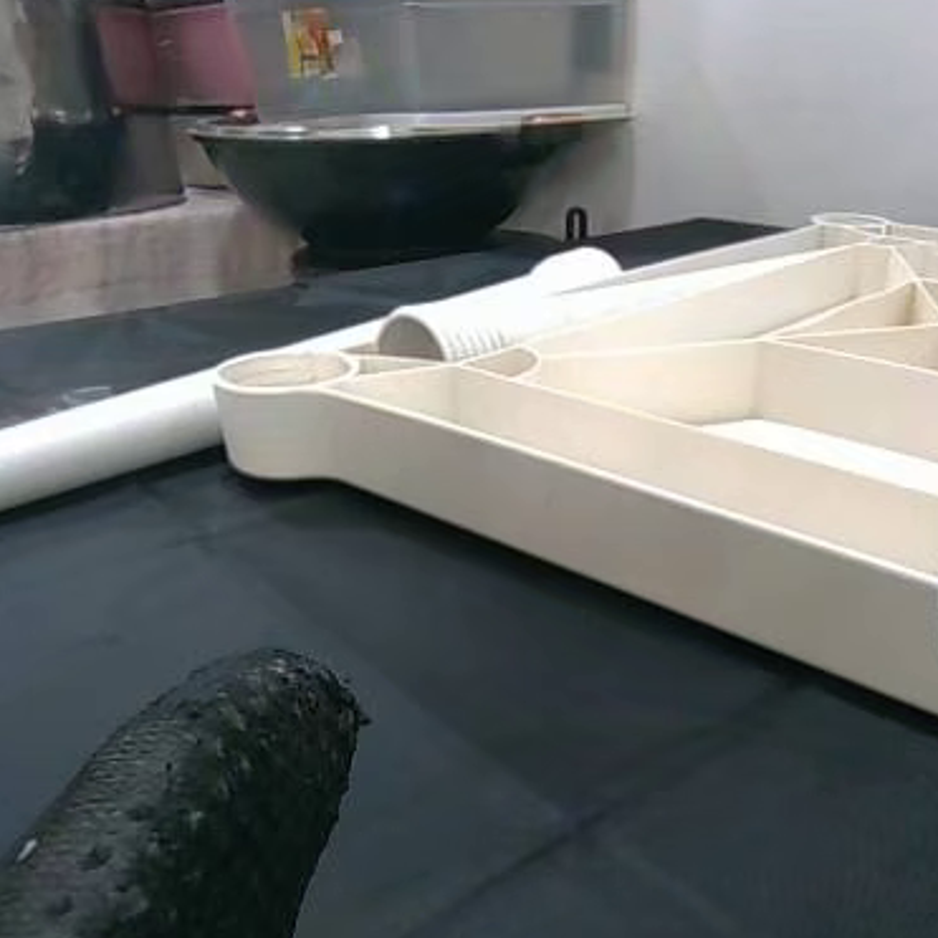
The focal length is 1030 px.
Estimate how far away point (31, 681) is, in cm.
28.2
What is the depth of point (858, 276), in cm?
53.1
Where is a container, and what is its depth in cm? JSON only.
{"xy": [337, 46], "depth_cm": 92.4}
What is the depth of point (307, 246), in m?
0.998
